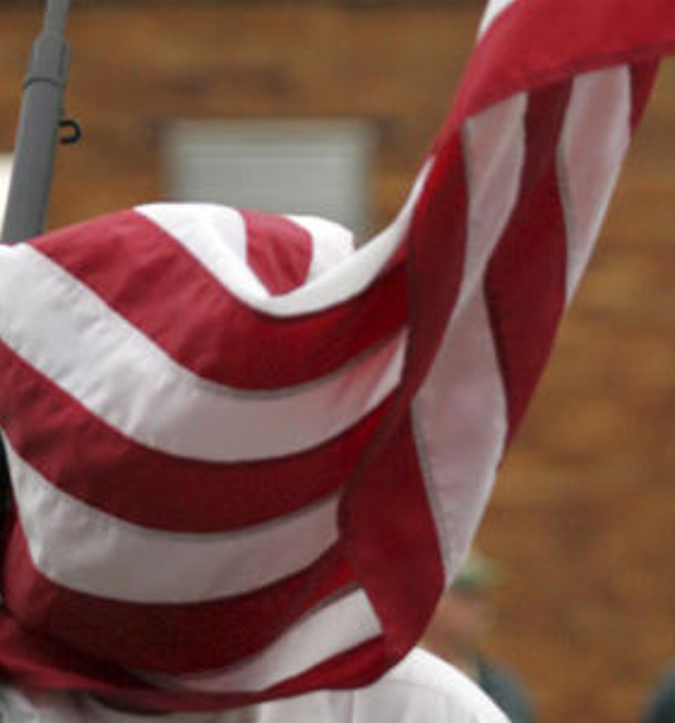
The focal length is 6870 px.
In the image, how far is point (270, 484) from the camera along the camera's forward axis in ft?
19.6

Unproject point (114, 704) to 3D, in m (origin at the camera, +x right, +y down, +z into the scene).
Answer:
(-0.20, 0.31, 6.17)

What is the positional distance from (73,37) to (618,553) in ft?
10.9

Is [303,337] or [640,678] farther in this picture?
[640,678]

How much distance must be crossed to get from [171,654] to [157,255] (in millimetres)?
359

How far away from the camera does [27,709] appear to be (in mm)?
6160

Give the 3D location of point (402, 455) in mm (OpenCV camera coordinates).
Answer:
(58, 84, 6137)

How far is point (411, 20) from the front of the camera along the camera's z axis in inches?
1221

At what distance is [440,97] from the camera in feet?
101

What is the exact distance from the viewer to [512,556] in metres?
30.3

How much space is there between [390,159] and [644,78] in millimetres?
24337

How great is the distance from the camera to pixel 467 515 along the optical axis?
246 inches

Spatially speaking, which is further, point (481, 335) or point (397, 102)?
point (397, 102)

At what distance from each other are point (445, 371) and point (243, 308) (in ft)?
1.16

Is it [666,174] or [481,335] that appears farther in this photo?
[666,174]

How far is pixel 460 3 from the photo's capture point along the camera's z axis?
31.0 metres

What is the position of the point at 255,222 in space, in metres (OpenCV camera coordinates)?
(-0.07, -0.12, 6.11)

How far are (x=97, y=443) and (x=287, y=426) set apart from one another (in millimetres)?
167

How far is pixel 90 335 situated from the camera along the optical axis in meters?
5.93

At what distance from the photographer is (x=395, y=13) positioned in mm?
31012

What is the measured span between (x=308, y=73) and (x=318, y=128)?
0.26 metres
